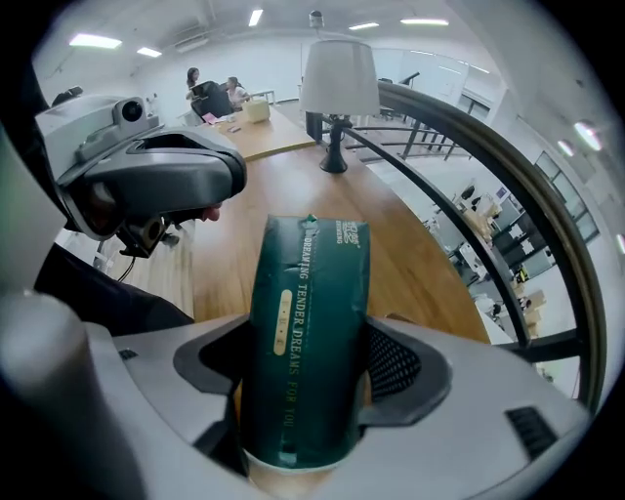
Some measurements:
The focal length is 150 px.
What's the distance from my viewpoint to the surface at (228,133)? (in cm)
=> Around 73 cm.
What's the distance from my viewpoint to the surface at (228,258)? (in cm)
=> Around 32 cm.
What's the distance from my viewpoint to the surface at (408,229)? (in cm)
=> Around 35 cm.
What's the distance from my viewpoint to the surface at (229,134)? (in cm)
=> Around 72 cm.
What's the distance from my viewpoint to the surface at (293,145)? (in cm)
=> Around 56 cm.
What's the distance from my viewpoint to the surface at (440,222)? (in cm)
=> Around 418 cm.
